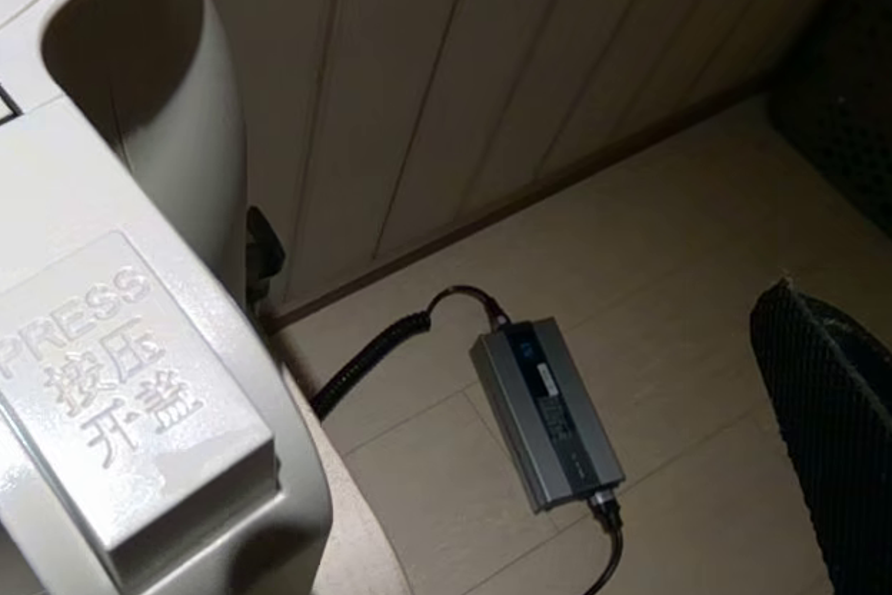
Prompt: How broad is the grey power adapter @ (532, 386)? I need it in cm. Digits only.
Response: 11.0

Prompt: Need to know how long the grey power adapter @ (532, 386) is before moving on. I need it in cm. Digits only.
Response: 22.8

Prompt: Depth of the grey power adapter @ (532, 386) from the viewer? I need it in cm. Digits only.
Response: 110.1

